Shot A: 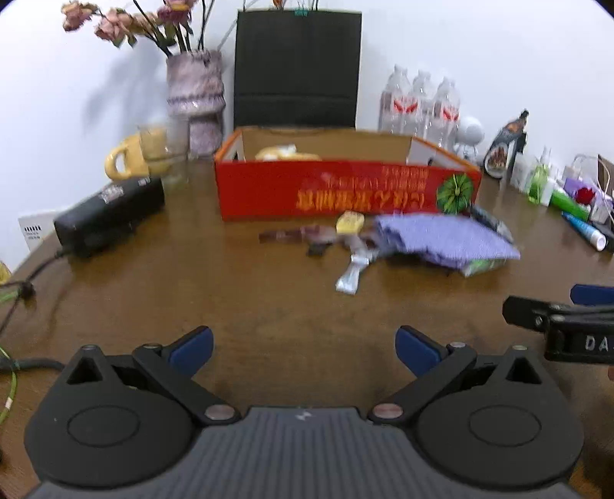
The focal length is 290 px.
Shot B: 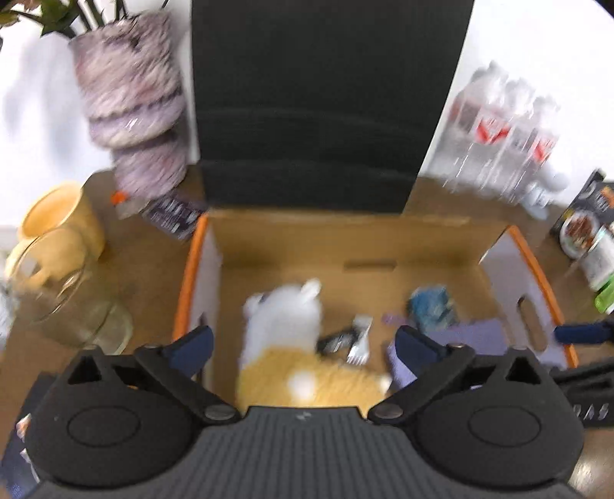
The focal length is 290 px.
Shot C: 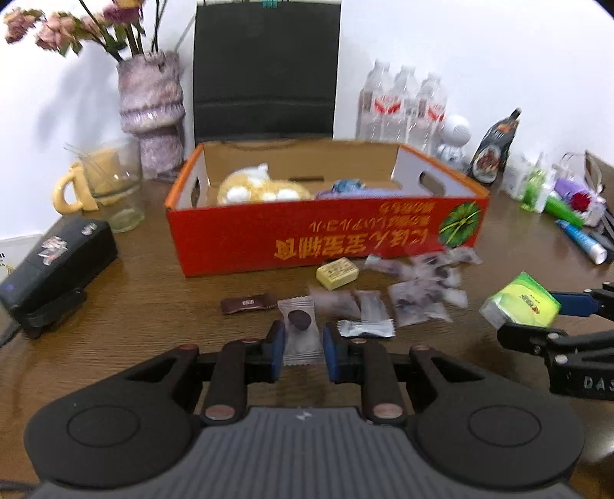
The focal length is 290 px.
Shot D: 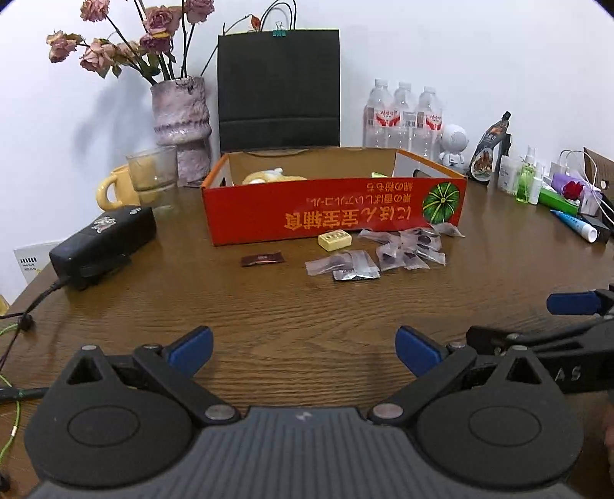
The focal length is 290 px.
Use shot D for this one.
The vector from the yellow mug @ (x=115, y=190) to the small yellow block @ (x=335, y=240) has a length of 43.3 cm.
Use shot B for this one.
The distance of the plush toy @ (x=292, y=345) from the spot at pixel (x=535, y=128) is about 48.2 cm.
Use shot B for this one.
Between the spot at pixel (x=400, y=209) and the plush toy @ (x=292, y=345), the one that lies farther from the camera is the spot at pixel (x=400, y=209).
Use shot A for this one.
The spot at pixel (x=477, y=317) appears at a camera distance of 19.8 cm.
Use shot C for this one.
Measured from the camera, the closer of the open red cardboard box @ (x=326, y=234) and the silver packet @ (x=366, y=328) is the silver packet.
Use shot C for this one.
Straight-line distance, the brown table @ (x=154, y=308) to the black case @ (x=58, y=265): 10.6 cm.
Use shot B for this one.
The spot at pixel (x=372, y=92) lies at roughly 23.7 cm from the camera.
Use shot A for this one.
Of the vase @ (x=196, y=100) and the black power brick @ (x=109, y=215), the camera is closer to the black power brick.
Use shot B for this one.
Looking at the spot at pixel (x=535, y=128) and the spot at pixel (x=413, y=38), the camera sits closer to the spot at pixel (x=413, y=38).
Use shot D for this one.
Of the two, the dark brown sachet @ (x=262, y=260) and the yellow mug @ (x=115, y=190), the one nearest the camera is the dark brown sachet.
